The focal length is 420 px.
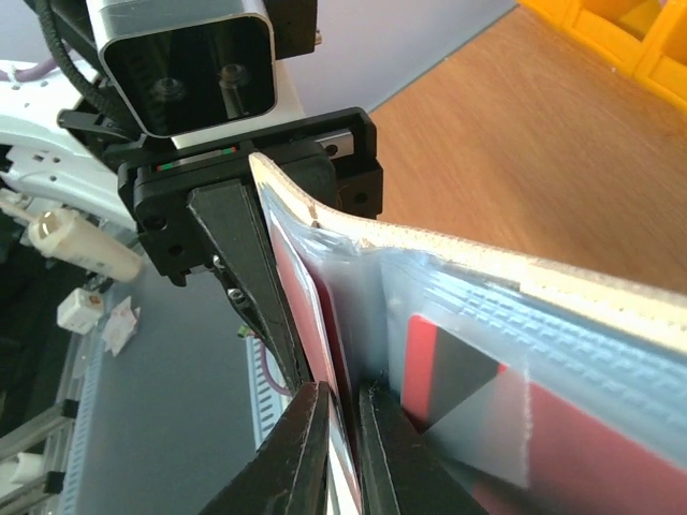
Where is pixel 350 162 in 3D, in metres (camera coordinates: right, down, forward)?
(0.004, -0.040, 0.182)

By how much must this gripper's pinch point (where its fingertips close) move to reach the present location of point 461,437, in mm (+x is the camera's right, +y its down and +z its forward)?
(22, 1, -17)

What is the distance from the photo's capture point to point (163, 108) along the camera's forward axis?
11.9 centimetres

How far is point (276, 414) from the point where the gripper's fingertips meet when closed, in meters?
0.41

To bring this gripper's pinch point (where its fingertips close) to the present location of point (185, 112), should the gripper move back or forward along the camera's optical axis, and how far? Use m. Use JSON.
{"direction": "forward", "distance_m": 0.028}

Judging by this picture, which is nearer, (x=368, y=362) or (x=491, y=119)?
(x=368, y=362)

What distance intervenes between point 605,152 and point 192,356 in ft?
1.85

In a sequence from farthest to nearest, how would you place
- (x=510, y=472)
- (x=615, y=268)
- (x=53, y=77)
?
1. (x=615, y=268)
2. (x=53, y=77)
3. (x=510, y=472)

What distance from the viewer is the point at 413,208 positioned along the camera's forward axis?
507 millimetres

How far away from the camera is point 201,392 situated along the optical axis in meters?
0.56

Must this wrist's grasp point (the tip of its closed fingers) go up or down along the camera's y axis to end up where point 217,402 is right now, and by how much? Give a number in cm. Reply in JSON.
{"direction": "down", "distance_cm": 15.3}

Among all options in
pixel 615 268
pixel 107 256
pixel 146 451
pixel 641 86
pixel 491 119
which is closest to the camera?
pixel 615 268

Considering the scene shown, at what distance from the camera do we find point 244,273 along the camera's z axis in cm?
13.1

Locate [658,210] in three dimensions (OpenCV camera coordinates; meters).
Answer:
(0.269, -0.037, 0.353)

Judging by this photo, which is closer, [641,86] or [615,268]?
[615,268]

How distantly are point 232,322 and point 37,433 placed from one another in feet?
1.42

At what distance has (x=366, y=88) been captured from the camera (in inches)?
27.40

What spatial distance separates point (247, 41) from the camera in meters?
0.11

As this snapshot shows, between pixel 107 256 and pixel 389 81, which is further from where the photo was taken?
pixel 107 256

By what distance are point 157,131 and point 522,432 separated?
12.2 cm

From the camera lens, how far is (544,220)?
0.41 m

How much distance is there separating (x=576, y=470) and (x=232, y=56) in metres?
0.12

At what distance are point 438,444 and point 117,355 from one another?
75.8 cm

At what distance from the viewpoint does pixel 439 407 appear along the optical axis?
81 millimetres

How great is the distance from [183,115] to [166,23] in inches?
1.21

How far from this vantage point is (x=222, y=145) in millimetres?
158

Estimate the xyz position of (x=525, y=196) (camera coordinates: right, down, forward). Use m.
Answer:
(0.189, -0.059, 0.430)
